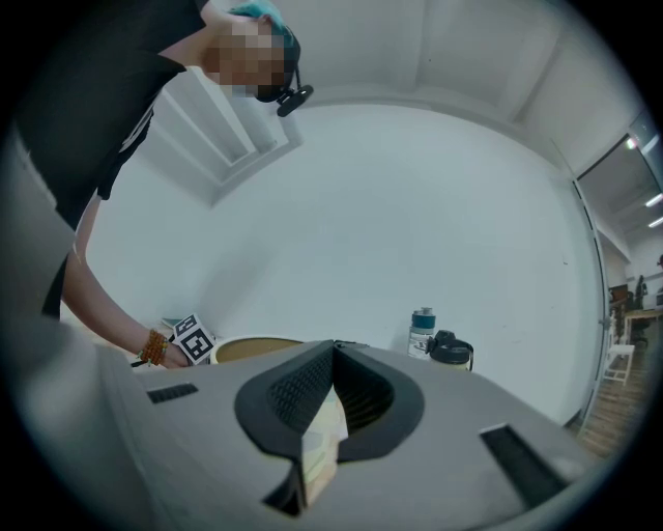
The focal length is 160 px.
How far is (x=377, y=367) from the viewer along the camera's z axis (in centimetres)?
6.8

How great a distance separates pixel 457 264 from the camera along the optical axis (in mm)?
530

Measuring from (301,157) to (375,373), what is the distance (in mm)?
997

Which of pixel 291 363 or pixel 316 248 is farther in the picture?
pixel 316 248

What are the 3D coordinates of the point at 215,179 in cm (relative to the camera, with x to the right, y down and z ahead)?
(-77.2, -55.5, 82.8)

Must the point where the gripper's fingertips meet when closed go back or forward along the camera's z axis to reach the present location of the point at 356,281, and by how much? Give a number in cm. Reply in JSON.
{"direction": "forward", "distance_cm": 46.9}

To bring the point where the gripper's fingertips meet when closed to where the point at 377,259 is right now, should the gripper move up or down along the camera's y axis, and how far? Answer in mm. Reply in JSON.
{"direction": "up", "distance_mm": 66}

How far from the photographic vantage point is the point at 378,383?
0.200 ft

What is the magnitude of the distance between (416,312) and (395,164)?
2.309 ft

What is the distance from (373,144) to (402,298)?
0.819 metres

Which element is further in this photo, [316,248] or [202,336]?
[316,248]

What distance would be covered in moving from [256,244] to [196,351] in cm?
53.0

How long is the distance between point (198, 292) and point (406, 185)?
1182 mm

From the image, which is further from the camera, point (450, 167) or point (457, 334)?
point (450, 167)

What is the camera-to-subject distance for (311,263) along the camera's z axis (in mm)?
618

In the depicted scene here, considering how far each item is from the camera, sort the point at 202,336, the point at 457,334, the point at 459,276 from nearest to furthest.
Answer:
1. the point at 202,336
2. the point at 457,334
3. the point at 459,276

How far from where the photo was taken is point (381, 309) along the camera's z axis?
0.538 meters

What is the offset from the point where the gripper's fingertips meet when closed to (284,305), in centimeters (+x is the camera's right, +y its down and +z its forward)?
(-18.1, 11.5, 48.7)

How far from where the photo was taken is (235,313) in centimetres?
61.5

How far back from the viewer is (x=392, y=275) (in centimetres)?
56.1

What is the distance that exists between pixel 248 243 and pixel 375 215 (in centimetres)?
59.8

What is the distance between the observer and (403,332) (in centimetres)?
50.6

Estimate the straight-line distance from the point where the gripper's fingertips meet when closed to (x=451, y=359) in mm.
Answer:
305

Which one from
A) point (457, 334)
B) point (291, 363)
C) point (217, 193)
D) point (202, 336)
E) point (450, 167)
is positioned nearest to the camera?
point (291, 363)

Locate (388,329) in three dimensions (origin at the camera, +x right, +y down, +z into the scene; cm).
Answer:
(20.5, 23.7, 51.7)

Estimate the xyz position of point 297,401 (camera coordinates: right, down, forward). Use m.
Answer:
(-0.018, 0.072, 0.064)

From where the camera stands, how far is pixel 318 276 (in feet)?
1.974
